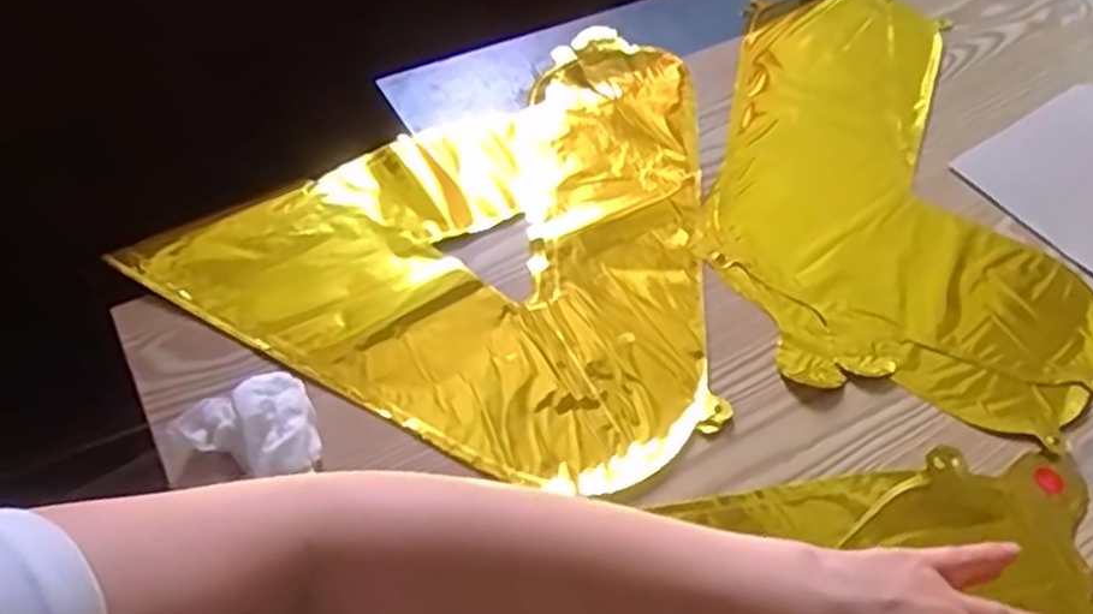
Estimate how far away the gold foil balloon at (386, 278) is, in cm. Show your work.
Endpoints: (164, 299), (679, 58)
Real size ≈ 36.7 cm
Size in the image = √((679 − 164)² + (299 − 58)²) = 569 px
Focal length ≈ 880 px
Depth = focal length × real size / size in the image = 880 × 36.7 / 569 = 56.8 cm
